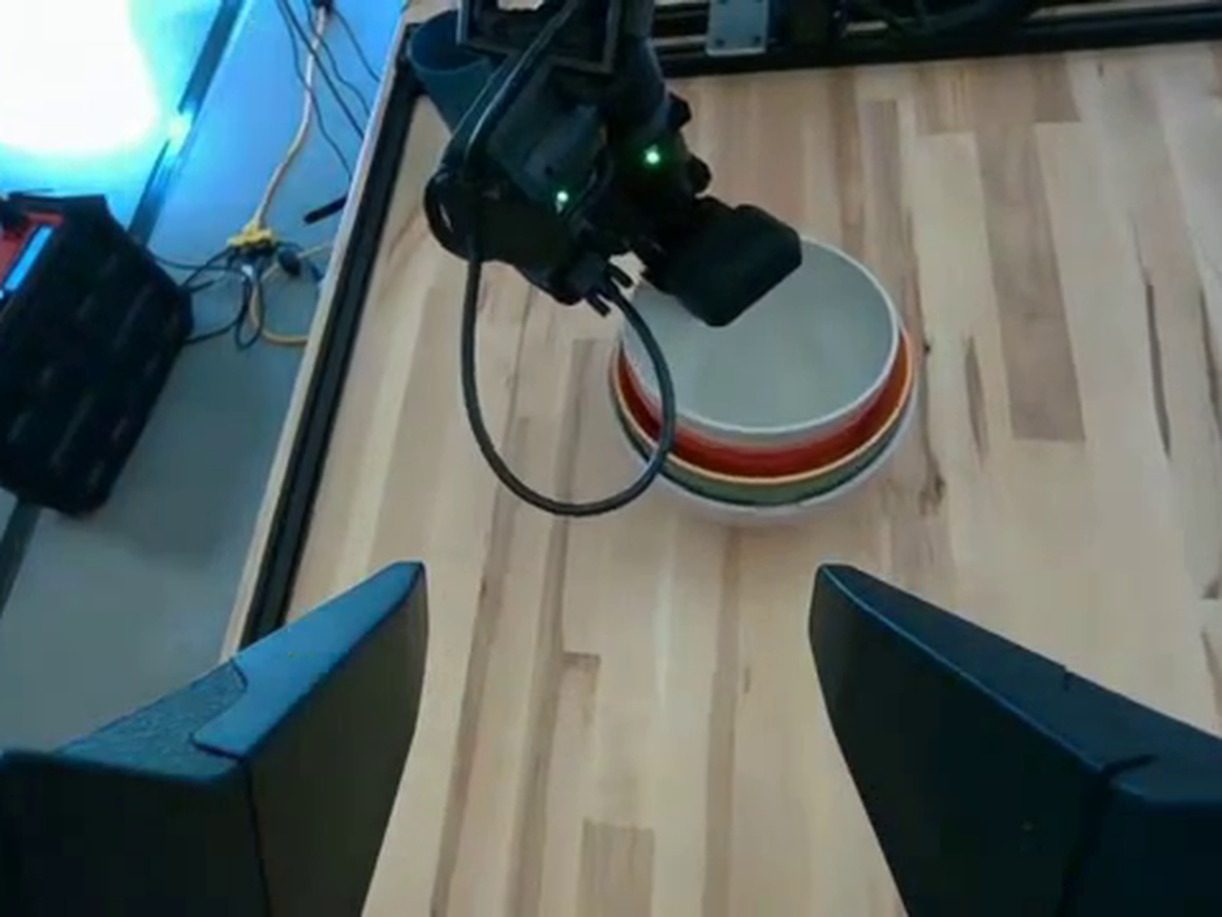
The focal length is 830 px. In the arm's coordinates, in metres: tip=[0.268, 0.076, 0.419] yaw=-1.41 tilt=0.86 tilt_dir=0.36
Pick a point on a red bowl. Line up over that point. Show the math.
Red bowl: pixel (731, 459)
Where the gripper would land: (727, 833)
Offset right in the picture ≈ 0.026 m
Offset up in the picture ≈ 0.183 m
Picture right, in the arm's axes = (cos(yaw), sin(yaw)) = (cos(-1.41), sin(-1.41)) = (0.160, -0.987)
Picture up, in the arm's axes = (-sin(yaw), cos(yaw)) = (0.987, 0.160)
Move = offset right × picture right + offset up × picture up = 0.026 × (0.160, -0.987) + 0.183 × (0.987, 0.160) = (0.185, 0.004) m
New position = tip + move = (0.268, 0.076) + (0.185, 0.004) = (0.453, 0.080) m
Length of the move = √(0.185² + 0.004²) = 0.185 m
Already lined up (within 0.02 m)? 0.185 ≥ 0.02, so no
